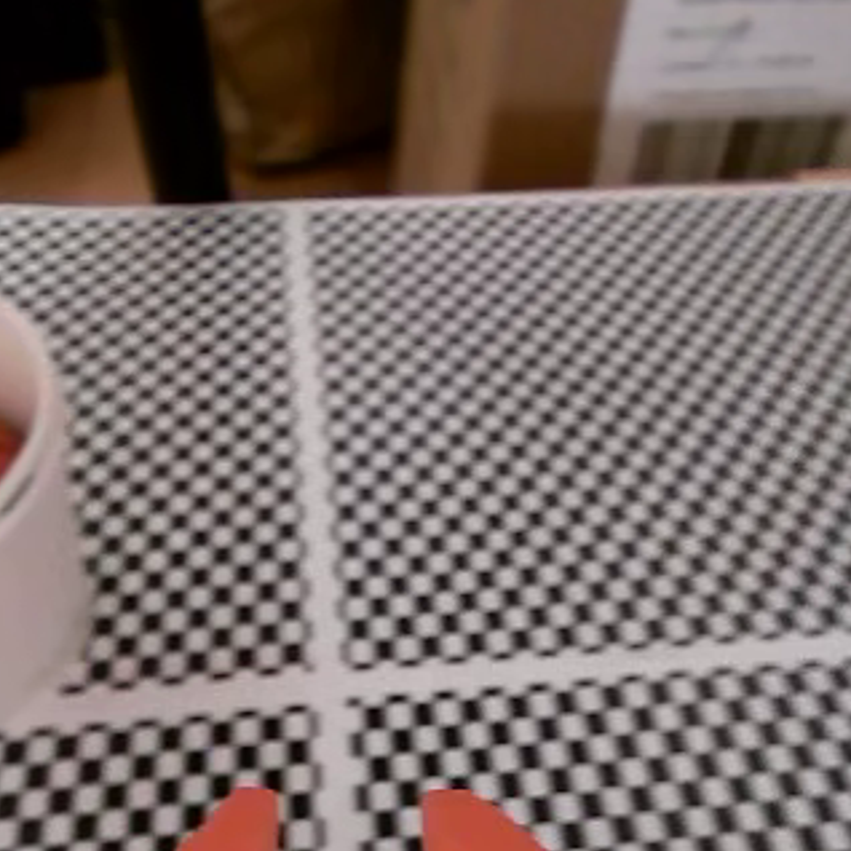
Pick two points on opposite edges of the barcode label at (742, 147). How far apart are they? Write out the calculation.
Real size: about 12.7 cm
Opposite edges: (634, 153), (837, 143)
Apparent size = sqrt((837 - 634)^2 + (153 - 143)^2) = 203 px
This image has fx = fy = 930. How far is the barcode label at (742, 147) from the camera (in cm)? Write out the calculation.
Distance from the camera = focal length * real size / apparent size = 930 * 12.7 / 203 = 58.2 cm
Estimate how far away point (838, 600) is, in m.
0.28
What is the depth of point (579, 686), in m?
0.26
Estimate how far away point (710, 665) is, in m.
0.27
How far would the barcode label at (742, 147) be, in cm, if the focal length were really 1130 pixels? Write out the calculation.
Distance from the camera = focal length * real size / apparent size = 1130 * 12.7 / 203 = 70.7 cm
